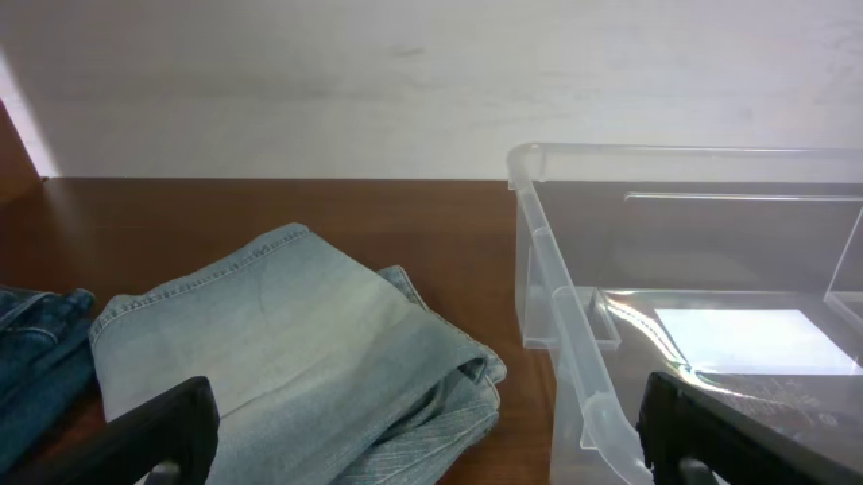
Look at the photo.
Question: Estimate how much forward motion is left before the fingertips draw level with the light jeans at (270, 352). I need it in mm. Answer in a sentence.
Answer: The gripper's remaining advance to be level with the light jeans at (270, 352) is 165 millimetres.

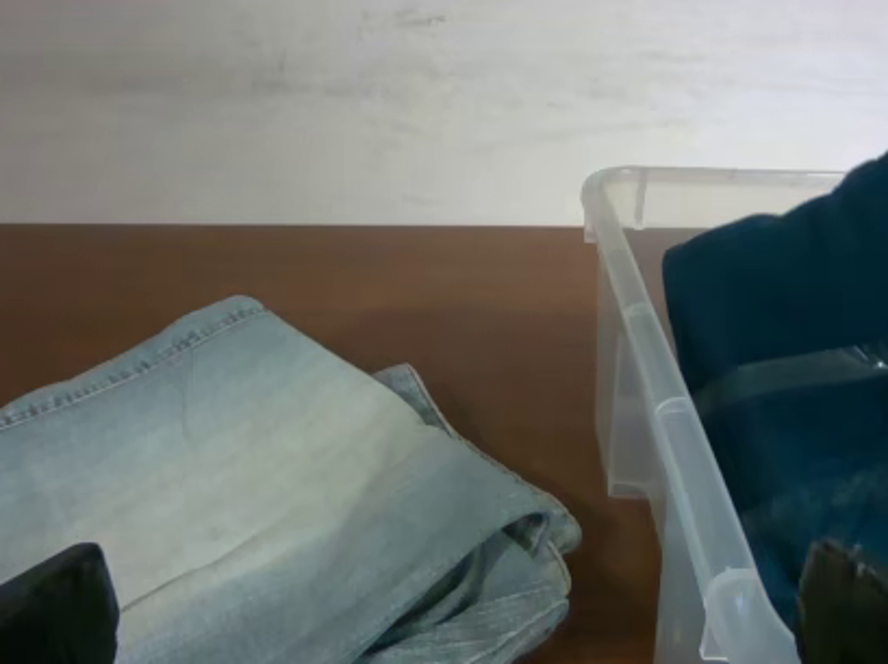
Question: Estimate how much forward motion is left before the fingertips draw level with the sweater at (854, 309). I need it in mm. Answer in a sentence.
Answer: The gripper's remaining advance to be level with the sweater at (854, 309) is 158 millimetres.

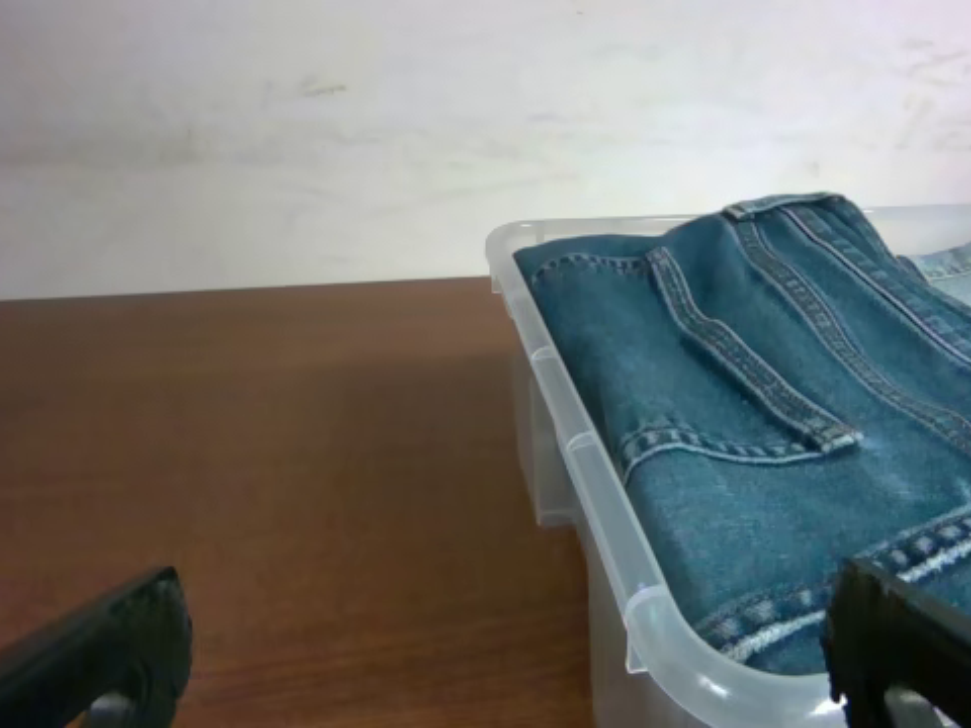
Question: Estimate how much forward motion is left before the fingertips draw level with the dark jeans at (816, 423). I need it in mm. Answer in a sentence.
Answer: The gripper's remaining advance to be level with the dark jeans at (816, 423) is 114 millimetres.

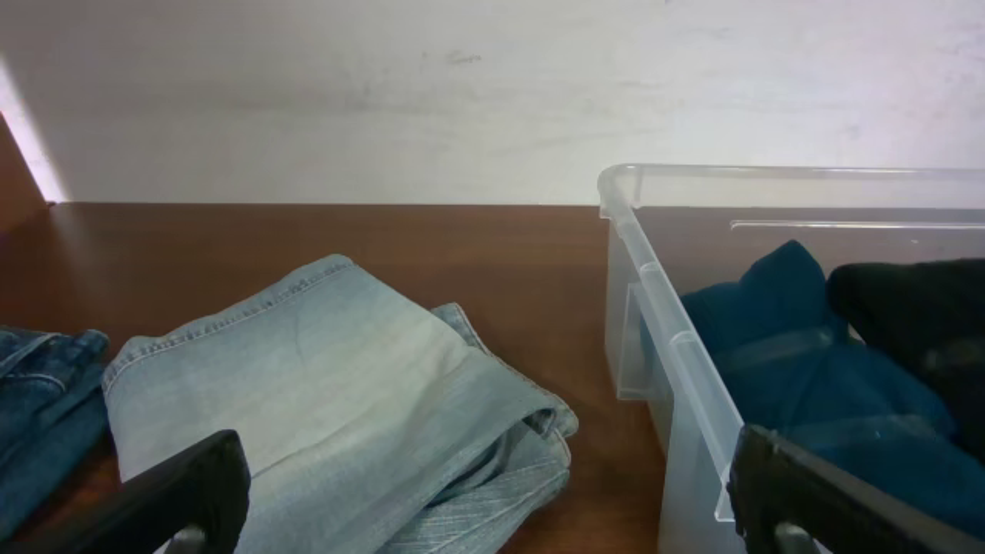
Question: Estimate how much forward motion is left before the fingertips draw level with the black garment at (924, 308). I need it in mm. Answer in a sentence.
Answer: The gripper's remaining advance to be level with the black garment at (924, 308) is 168 millimetres.

